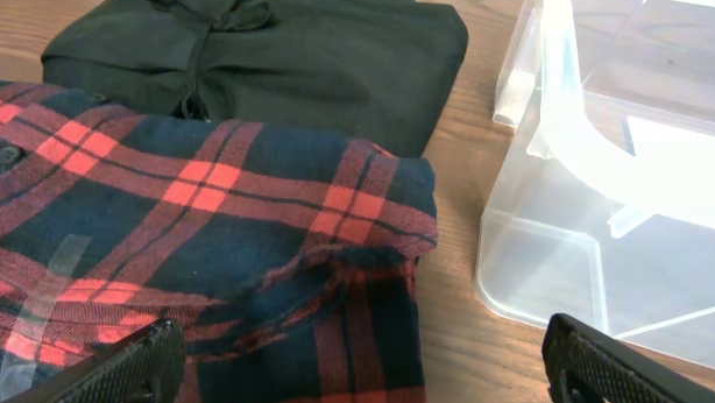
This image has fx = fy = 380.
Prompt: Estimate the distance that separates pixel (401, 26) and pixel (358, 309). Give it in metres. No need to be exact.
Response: 0.22 m

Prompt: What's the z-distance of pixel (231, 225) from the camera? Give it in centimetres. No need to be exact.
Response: 18 cm

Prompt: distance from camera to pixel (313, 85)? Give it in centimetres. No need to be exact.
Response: 25 cm

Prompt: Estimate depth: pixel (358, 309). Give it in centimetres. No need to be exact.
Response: 18 cm

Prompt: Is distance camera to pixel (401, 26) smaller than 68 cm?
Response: Yes

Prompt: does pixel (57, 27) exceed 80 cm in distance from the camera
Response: No

